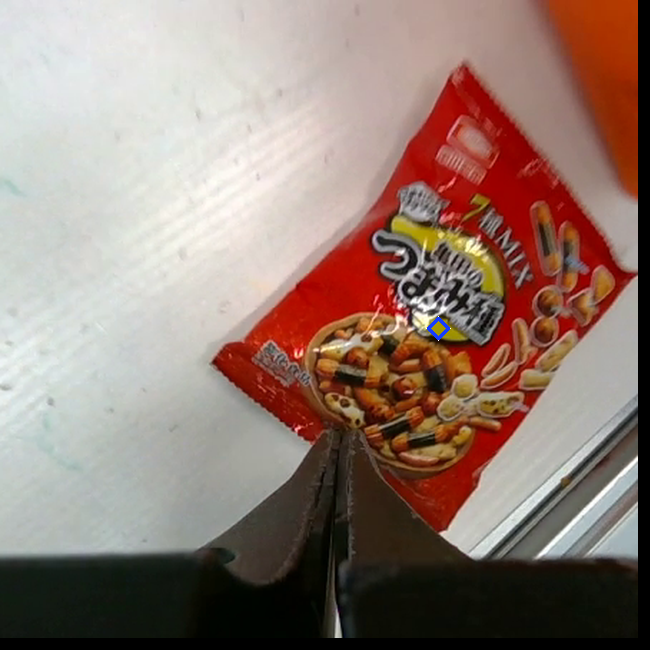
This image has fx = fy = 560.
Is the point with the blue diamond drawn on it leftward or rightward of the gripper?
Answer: Right.
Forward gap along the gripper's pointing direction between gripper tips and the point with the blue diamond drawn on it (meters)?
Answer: 0.065 m.
